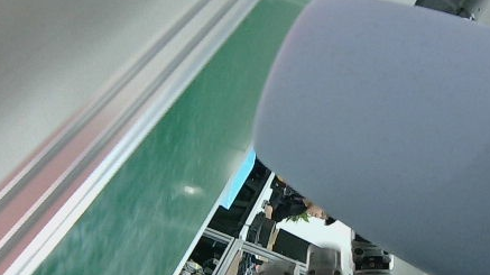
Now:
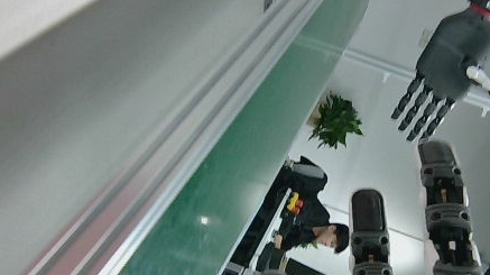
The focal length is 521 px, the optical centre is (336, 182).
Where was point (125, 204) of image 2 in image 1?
[88, 141]
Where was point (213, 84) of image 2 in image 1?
[187, 24]
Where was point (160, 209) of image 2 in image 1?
[128, 148]
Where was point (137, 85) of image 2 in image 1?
[113, 35]
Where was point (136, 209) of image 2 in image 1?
[101, 146]
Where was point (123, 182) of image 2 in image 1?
[88, 119]
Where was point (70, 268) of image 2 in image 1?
[28, 203]
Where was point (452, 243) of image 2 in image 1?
moved
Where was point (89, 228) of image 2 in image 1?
[50, 164]
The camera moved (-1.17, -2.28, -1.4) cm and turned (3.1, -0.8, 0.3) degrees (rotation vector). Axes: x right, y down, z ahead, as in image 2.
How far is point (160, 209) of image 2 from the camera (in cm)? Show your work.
Same point in image 1: (128, 148)
Lens distortion: small
Corrected for the turn = (128, 148) rotated by (-3.1, 0.8, -0.3) degrees = (137, 177)
Parallax in y = 177 - 209 = -32 px
Pixels from centre = 177 - 182 = -5 px
Depth = (focal length × move down - pixels from centre × move ahead) / parallax = (521 × (-2.28) - (-5) × (-1.4)) / (-32) = (-1187.88 - 7) / (-32) = -1194.88 / (-32) = 37.3 cm
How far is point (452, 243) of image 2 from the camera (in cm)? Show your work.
Same point in image 1: it moved, so can't triangulate
Estimated depth ≈ 18.8 cm
